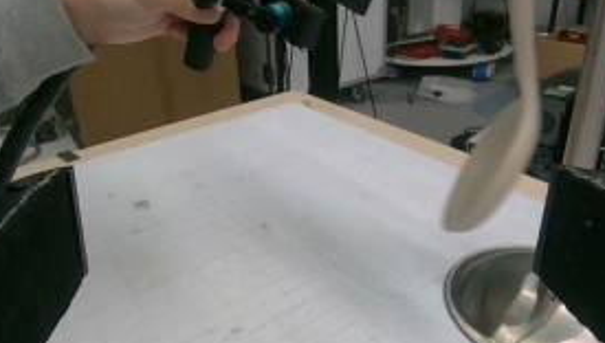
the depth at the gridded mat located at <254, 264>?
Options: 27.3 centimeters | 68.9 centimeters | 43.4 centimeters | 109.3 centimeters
43.4 centimeters
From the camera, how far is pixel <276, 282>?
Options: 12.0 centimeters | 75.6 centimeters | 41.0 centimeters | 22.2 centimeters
41.0 centimeters
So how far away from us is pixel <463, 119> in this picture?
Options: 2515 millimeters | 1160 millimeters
2515 millimeters
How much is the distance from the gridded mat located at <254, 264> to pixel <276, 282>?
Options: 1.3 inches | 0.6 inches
1.3 inches
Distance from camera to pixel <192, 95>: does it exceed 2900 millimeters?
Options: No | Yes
No
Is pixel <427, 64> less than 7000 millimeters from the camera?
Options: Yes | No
Yes
